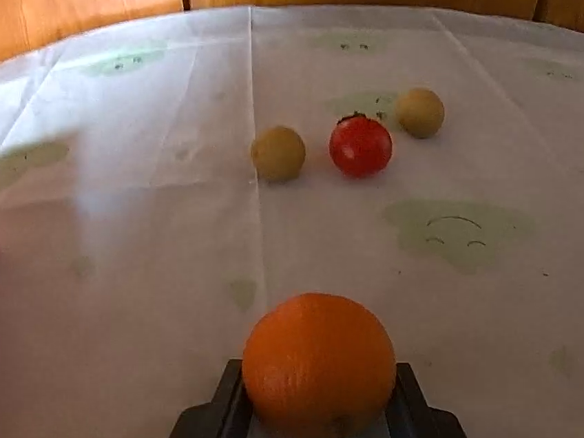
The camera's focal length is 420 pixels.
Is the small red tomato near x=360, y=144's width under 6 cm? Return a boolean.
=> True
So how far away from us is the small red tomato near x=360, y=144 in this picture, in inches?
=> Approximately 6.9 in
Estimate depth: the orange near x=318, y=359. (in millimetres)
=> Approximately 92 mm
